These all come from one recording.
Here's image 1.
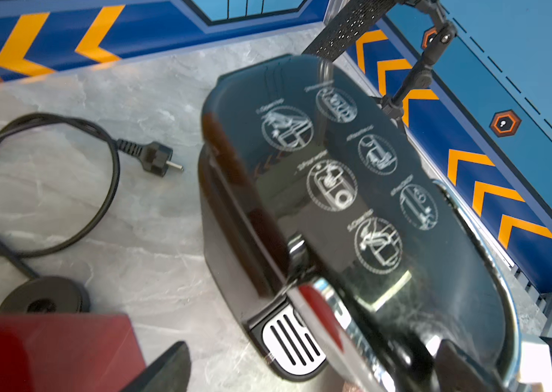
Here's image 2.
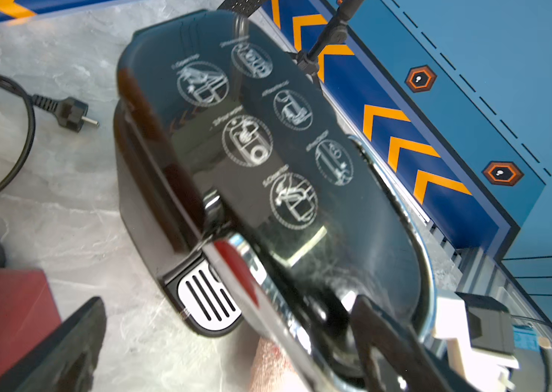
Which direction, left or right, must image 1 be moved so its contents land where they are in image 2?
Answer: Left.
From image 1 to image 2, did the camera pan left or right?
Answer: Right.
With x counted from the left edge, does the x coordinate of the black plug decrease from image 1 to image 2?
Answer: Yes.
